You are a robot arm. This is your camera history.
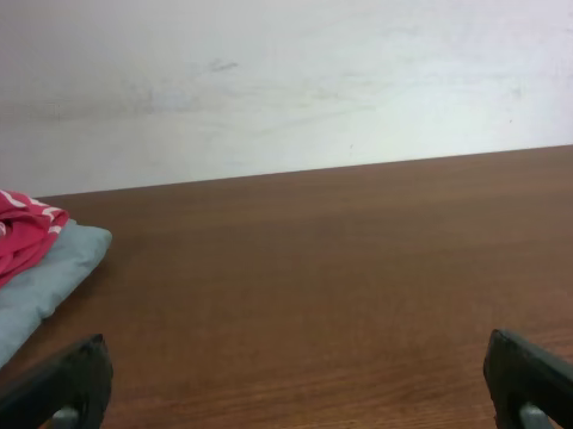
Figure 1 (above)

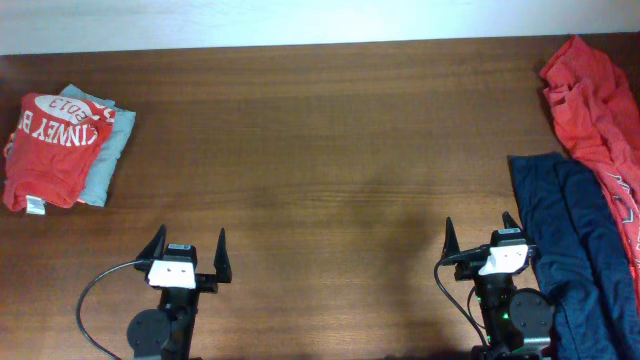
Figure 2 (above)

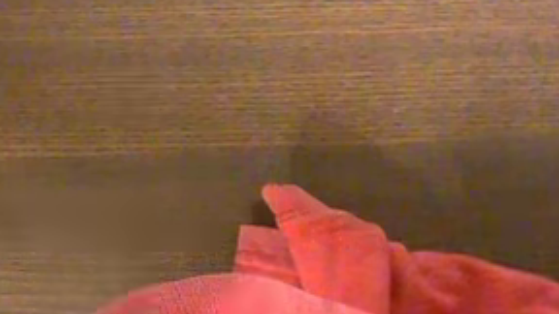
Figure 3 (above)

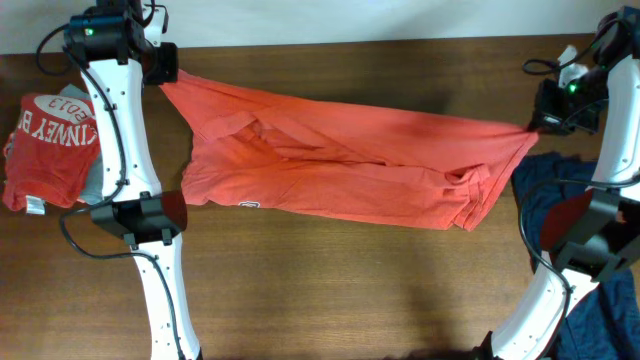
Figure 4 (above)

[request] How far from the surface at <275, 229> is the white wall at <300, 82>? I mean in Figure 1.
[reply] 0.232 m
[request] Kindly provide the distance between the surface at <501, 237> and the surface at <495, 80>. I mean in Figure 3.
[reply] 0.072 m
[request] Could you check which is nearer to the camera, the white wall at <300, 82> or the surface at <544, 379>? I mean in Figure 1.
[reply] the surface at <544, 379>
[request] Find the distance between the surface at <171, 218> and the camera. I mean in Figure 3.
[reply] 0.291 m
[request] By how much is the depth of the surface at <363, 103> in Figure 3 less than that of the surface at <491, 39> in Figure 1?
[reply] 0.245 m
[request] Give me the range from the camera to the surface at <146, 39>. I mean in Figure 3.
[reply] 0.301 m
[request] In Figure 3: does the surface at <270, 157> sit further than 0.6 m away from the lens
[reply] no
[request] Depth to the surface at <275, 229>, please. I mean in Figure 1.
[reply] 0.479 m
